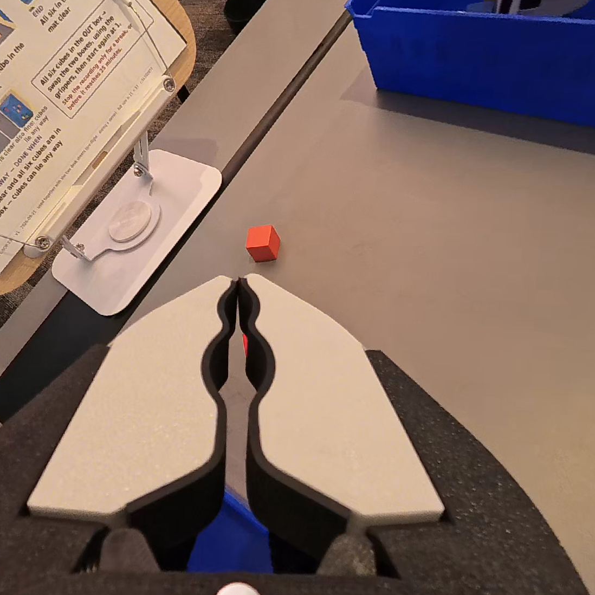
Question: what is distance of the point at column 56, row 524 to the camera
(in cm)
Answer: Approx. 5.7cm

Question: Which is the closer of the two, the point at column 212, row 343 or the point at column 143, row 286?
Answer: The point at column 212, row 343

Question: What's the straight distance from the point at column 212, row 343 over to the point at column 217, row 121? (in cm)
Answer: Approx. 55.9cm

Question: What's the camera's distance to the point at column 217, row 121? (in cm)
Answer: Approx. 58.8cm

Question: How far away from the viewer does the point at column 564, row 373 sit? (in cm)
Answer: Approx. 32.8cm

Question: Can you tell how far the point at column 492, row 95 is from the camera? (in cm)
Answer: Approx. 43.9cm

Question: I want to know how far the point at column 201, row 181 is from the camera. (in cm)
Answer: Approx. 53.3cm

